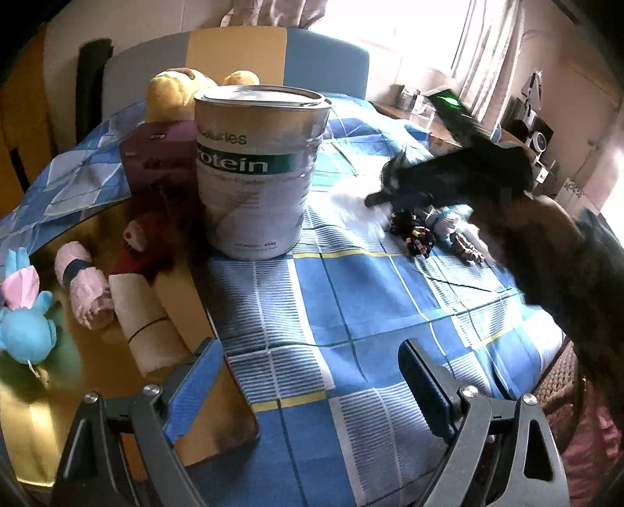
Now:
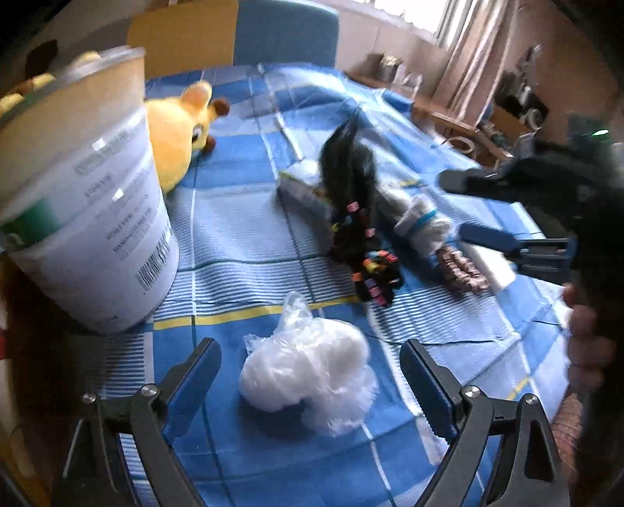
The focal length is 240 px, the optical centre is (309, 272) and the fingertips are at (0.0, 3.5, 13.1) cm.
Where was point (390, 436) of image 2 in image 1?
[438, 321]
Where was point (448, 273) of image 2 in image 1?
[459, 248]
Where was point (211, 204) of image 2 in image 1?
[312, 195]
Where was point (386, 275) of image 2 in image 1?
[425, 239]
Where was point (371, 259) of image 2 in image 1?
[416, 230]
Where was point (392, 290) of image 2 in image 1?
[429, 248]
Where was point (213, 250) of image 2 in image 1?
[323, 220]
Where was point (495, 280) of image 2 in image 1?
[488, 256]
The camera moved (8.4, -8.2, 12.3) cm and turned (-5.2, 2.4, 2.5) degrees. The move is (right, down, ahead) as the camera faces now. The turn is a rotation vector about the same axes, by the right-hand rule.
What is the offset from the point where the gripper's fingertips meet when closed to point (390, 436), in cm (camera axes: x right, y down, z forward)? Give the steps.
Same point in image 1: (438, 321)
Lens distortion: too large to triangulate
Depth ≈ 13.0 cm
Right of the camera ≈ 5.6 cm
Down from the camera ≈ 11.3 cm
From the fingertips = (right, down, depth) - fingertips = (5.6, 11.3, 13.0) - (0.0, 3.5, 13.1) = (5.6, 7.8, -0.1) cm
Between the fingers? no
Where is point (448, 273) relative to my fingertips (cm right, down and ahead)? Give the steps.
Same point in image 1: (459, 248)
Lens distortion: too large to triangulate
Depth ≈ 21.8 cm
Right of the camera ≈ 14.3 cm
Down from the camera ≈ 0.1 cm
From the fingertips = (right, down, depth) - fingertips = (14.3, 0.1, 21.8) - (0.0, 3.5, 13.1) = (14.3, -3.4, 8.7) cm
Between the fingers? no
